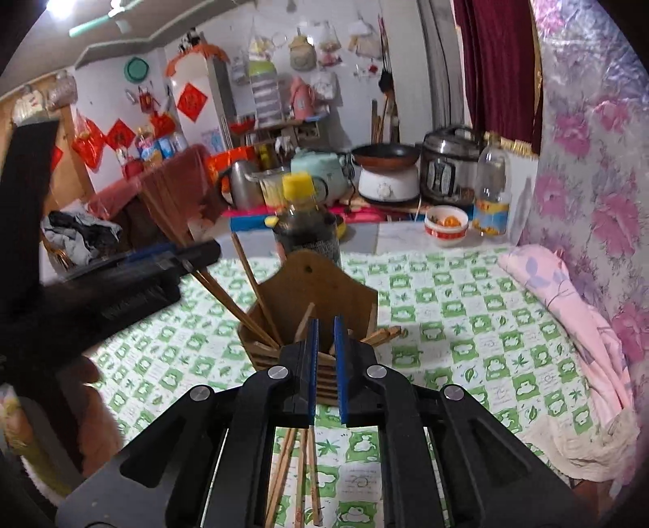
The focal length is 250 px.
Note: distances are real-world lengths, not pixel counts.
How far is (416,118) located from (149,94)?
290.0 cm

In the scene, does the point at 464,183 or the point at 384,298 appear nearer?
the point at 384,298

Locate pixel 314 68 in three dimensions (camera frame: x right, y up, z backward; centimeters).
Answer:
(-9.5, 175.1, -178.7)

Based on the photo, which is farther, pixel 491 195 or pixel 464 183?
pixel 464 183

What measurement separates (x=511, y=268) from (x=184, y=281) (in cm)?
82.4

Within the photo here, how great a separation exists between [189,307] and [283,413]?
0.54 meters

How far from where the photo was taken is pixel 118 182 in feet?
4.52

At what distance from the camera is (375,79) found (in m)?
1.78

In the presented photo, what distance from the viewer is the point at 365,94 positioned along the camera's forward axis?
1.89 meters

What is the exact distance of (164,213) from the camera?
5.008ft

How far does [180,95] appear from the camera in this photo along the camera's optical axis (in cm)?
179.4

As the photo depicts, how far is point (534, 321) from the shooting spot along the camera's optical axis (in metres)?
0.32

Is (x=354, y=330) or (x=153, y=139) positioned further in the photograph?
(x=153, y=139)

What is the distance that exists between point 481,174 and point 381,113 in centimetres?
180.9

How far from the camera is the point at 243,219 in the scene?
1.03 m

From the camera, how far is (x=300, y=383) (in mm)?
77

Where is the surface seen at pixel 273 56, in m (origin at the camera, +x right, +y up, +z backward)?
(-0.483, 1.930, -1.749)

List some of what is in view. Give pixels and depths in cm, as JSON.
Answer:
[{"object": "table", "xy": [446, 325], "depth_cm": 37.4}]
